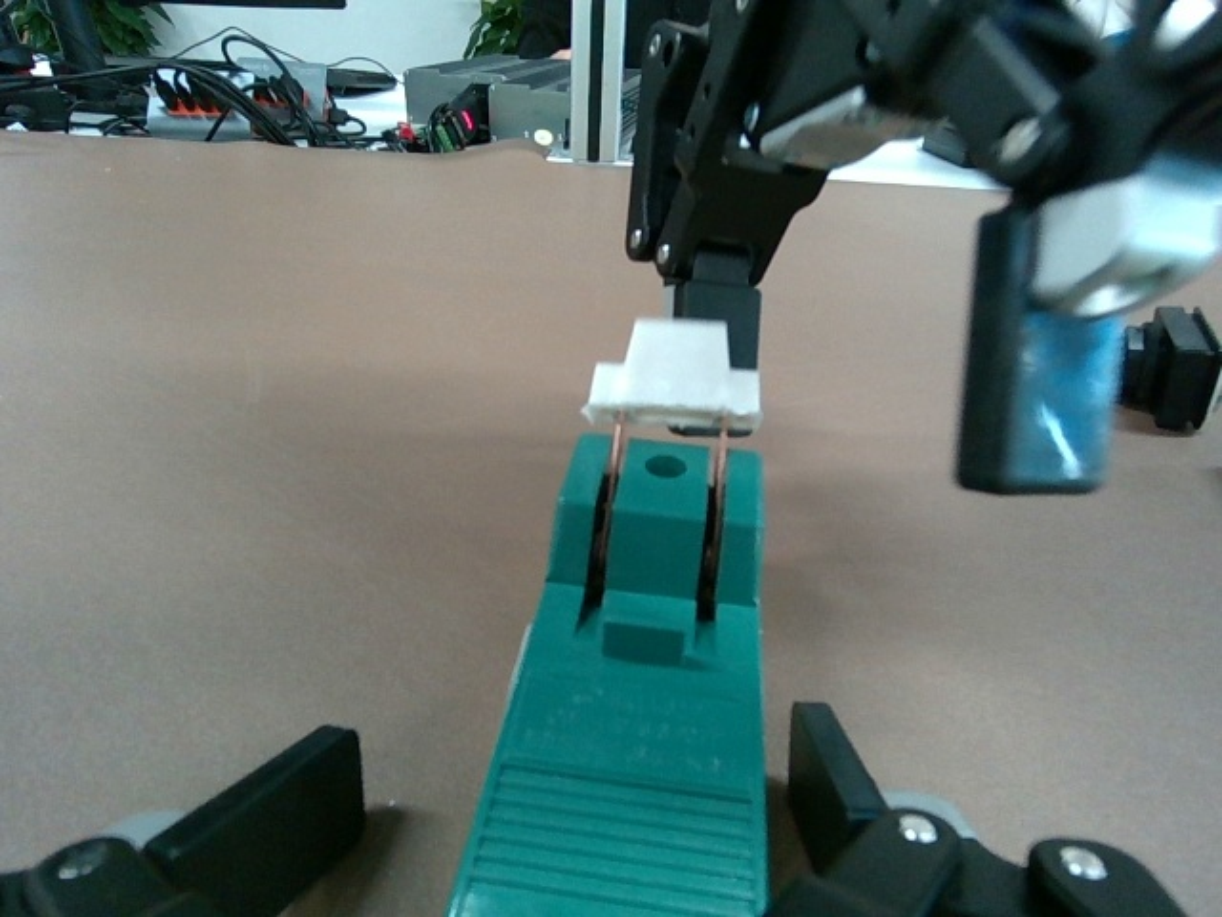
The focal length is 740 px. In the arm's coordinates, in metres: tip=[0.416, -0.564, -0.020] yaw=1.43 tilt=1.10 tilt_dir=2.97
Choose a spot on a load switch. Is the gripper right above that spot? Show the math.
Load switch: at (640, 763)
Spot straight below the gripper: (570, 746)
Gap right in the image ≈ 0.012 m
Gap up in the image ≈ -0.033 m
Image right, in the arm's axes = (cos(yaw), sin(yaw)) = (cos(1.43), sin(1.43)) = (0.140, 0.990)
Image up, in the arm's axes = (-sin(yaw), cos(yaw)) = (-0.990, 0.140)
Move = gap right · image right + gap up · image up = 0.012 · (0.140, 0.990) + (-0.033) · (-0.990, 0.140) = (0.034, 0.007) m
Target = tip + move = (0.416, -0.564) + (0.034, 0.007) = (0.450, -0.557) m
Distance to move = √(0.034² + 0.007²) = 0.035 m
Lined up (within 0.02 m)? 0.035 ≥ 0.02, so no
